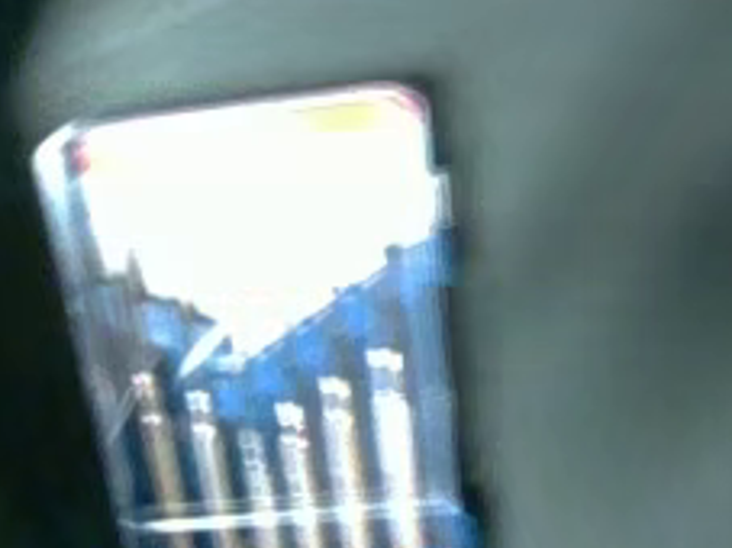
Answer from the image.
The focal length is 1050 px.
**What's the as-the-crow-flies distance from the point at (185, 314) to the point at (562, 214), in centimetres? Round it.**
8 cm

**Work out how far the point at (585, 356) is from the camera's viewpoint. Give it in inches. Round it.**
9 in

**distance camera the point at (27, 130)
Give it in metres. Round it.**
0.21 m

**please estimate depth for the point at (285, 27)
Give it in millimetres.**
206 mm

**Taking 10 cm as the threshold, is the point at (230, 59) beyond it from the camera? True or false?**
true

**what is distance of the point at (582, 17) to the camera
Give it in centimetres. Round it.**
20 cm

